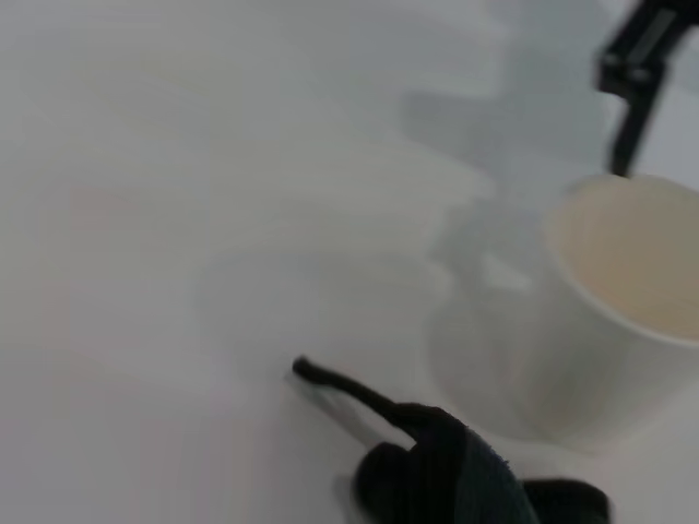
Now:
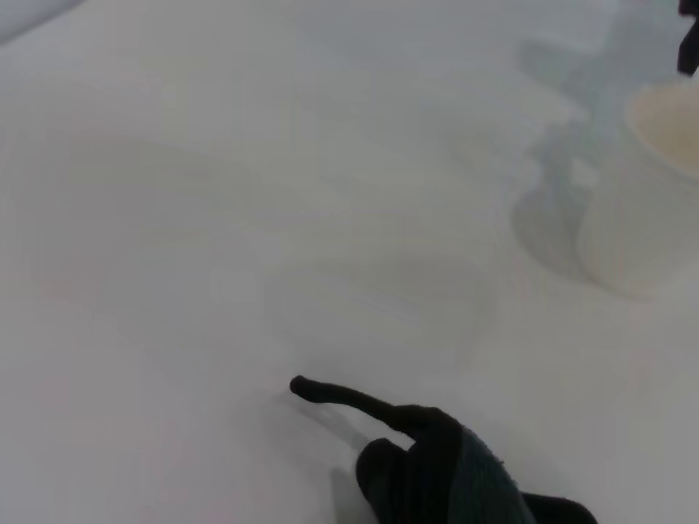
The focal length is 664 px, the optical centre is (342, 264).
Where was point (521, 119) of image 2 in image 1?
[438, 210]
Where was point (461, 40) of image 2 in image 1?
[356, 111]
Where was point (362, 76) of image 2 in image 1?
[237, 178]
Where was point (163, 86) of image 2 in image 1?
out of view
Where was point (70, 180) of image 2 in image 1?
out of view
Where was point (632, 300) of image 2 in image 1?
[606, 464]
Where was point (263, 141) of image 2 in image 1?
[108, 296]
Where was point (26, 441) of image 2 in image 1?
out of view
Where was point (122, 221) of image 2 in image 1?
out of view
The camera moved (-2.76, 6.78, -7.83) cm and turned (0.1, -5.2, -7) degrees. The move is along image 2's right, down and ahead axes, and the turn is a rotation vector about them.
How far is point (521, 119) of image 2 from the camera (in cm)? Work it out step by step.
Match in image 1: (438, 210)
Lens distortion: small
With the camera's turn undone = (438, 210) rotated by (-0.1, 5.2, 7) degrees = (506, 226)
Disparity in y = 226 - 119 = 107 px
Pixels from centre = 226 - 264 = -38 px
Depth = (focal length * move down - pixels from centre * move ahead) / disparity = (664 * 6.78 - (-38) * (-7.83)) / 107 = (4501.92 - 297.54) / 107 = 4204.38 / 107 = 39.3 cm
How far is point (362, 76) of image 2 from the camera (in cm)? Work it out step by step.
Match in image 1: (237, 178)
Lens distortion: small
With the camera's turn undone = (237, 178) rotated by (-0.1, 5.2, 7) degrees = (309, 172)
Disparity in y = 172 - 76 = 96 px
Pixels from centre = 172 - 264 = -92 px
Depth = (focal length * move down - pixels from centre * move ahead) / disparity = (664 * 6.78 - (-92) * (-7.83)) / 96 = (4501.92 - 720.36) / 96 = 3781.56 / 96 = 39.4 cm
